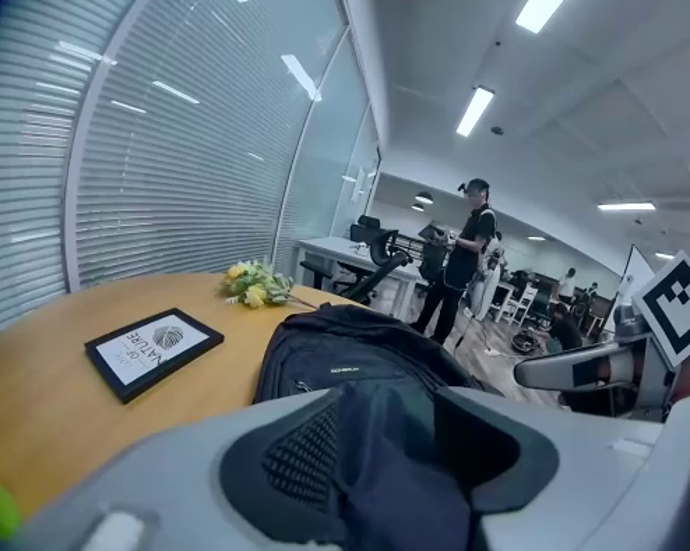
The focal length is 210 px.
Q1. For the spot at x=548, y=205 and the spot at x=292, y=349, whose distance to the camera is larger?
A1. The spot at x=548, y=205 is the more distant one.

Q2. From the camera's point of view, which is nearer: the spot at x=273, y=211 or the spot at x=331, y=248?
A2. The spot at x=273, y=211 is nearer.

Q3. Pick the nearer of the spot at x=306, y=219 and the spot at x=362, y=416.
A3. The spot at x=362, y=416 is closest.

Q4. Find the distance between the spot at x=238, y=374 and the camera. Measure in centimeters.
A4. It's roughly 31 centimeters from the lens.

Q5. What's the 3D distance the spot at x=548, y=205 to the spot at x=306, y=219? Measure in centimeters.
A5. About 440 centimeters apart.

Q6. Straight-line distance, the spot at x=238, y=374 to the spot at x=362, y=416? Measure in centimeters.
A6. Estimated: 21 centimeters.

